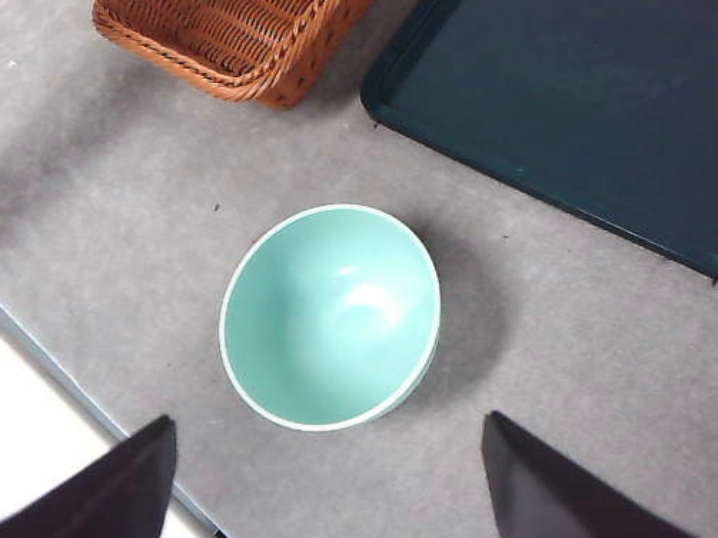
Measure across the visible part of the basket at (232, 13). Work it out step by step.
Physical size ≈ 18.6 cm
Opposite edges: (95, 22), (353, 22)
Apparent size = 353 − 95 = 258 px
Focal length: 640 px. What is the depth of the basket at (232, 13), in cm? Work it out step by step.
Distance from the camera = focal length × physical size / apparent size = 640 × 18.6 / 258 = 46.1 cm
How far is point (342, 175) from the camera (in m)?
0.416
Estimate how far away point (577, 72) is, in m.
0.376
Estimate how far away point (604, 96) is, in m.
0.364
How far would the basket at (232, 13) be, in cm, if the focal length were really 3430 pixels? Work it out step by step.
Distance from the camera = focal length × physical size / apparent size = 3430 × 18.6 / 258 = 247.3 cm
